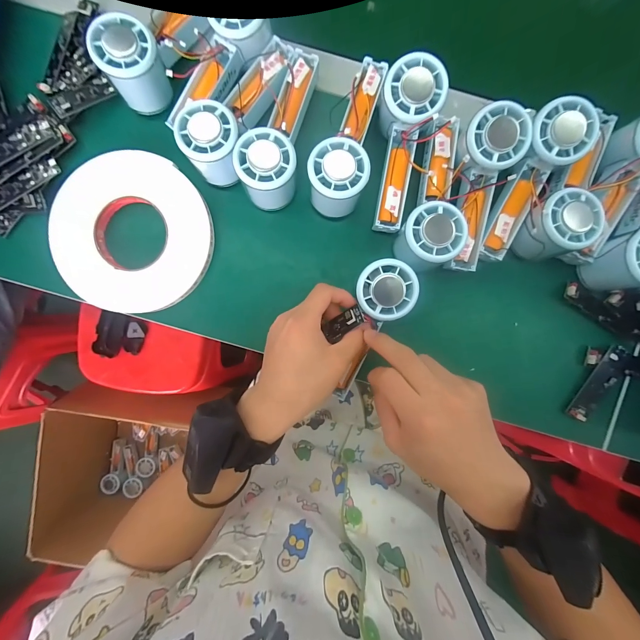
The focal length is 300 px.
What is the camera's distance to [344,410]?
438mm

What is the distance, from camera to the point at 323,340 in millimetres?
266

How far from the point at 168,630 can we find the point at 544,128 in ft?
1.66

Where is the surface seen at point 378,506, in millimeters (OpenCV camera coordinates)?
(58, 186, 301)

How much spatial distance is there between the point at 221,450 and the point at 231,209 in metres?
0.25

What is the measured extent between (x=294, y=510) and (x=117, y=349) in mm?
541

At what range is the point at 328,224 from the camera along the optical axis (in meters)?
0.34

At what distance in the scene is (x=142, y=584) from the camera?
25.6 cm

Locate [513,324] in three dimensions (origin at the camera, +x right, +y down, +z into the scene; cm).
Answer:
(22.1, 0.5, 34.3)

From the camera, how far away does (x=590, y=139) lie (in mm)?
273

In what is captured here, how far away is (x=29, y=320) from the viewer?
26.23 inches

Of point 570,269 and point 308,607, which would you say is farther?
point 570,269

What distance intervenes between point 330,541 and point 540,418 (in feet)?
0.87

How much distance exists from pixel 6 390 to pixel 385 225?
87.9 centimetres

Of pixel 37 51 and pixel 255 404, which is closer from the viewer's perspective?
pixel 255 404

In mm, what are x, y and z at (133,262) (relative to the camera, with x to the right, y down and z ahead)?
(-229, -71, 370)

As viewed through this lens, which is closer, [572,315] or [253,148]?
[253,148]

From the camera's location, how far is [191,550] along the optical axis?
0.31m

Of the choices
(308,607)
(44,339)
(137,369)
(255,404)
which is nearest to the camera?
(308,607)

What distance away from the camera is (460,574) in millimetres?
199

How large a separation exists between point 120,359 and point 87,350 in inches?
2.69

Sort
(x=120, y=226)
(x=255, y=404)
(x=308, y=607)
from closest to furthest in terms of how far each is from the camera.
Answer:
(x=308, y=607), (x=255, y=404), (x=120, y=226)

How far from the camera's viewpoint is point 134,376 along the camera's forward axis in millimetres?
648
